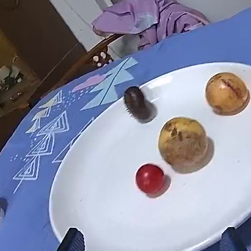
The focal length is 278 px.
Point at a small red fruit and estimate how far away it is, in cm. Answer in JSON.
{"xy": [150, 178], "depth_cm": 24.0}
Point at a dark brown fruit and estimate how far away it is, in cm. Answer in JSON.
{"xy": [137, 102], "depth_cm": 32.7}
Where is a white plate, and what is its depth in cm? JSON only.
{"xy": [106, 216], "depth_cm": 26.6}
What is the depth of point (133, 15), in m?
0.991
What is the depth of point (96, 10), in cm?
126.5
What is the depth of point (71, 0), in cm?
122.6
